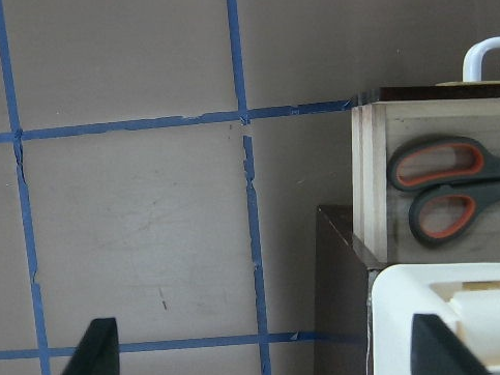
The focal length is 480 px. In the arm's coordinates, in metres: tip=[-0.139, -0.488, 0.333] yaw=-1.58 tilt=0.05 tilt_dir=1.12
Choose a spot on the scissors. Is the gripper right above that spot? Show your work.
Scissors: pixel (475, 178)
Spot straight below the gripper: (251, 184)
Error right in the picture ≈ 0.166 m
Error up in the picture ≈ 0.024 m
Picture right, in the arm's axes = (cos(yaw), sin(yaw)) = (cos(-1.58), sin(-1.58)) = (-0.009, -1.000)
Picture up, in the arm's axes = (-sin(yaw), cos(yaw)) = (1.000, -0.009)
Move = error right × picture right + error up × picture up = 0.166 × (-0.009, -1.000) + 0.024 × (1.000, -0.009) = (0.023, -0.166) m
Goal = tip + move = (-0.139, -0.488) + (0.023, -0.166) = (-0.116, -0.654) m
Distance to move = √(0.023² + (-0.166)²) = 0.168 m
Lined up (within 0.02 m)? 0.168 ≥ 0.02, so no
